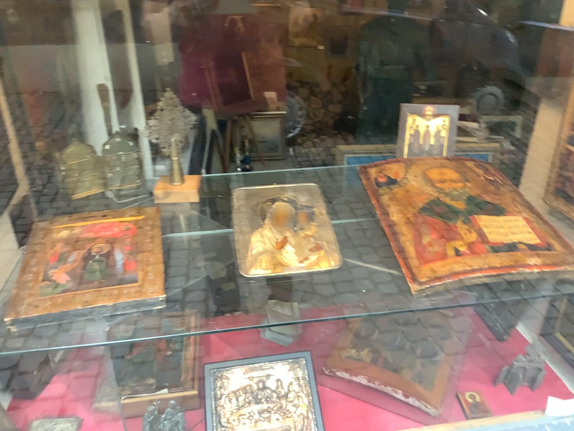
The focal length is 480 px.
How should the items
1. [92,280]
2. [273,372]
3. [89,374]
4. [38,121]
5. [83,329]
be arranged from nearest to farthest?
[38,121] < [83,329] < [92,280] < [273,372] < [89,374]

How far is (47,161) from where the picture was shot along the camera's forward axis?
2.17 ft

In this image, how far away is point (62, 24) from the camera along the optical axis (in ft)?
1.92

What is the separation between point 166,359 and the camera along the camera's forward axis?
3.08 feet

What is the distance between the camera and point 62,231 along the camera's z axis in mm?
1023

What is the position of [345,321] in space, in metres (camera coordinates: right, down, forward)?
(0.12, 0.20, 0.91)

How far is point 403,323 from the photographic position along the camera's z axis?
94 centimetres

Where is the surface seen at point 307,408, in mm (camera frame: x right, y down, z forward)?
(58, 445, 1106)

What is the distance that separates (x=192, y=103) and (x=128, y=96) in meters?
0.09

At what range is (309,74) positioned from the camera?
2.17ft

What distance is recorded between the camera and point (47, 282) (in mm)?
917

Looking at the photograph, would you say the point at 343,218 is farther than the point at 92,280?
No

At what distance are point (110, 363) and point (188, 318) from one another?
0.30 m

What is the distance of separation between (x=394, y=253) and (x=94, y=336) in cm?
56

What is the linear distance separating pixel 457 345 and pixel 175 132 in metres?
0.74

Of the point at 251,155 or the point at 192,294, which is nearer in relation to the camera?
the point at 251,155

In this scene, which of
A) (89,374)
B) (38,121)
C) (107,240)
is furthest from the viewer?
(89,374)

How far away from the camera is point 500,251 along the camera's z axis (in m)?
0.97

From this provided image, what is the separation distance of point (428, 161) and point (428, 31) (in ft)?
0.67

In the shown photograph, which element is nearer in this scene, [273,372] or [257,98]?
[257,98]

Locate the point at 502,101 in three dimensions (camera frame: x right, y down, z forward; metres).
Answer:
(0.34, -0.17, 0.73)

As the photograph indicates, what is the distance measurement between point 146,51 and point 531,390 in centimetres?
122

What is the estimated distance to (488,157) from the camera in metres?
0.83
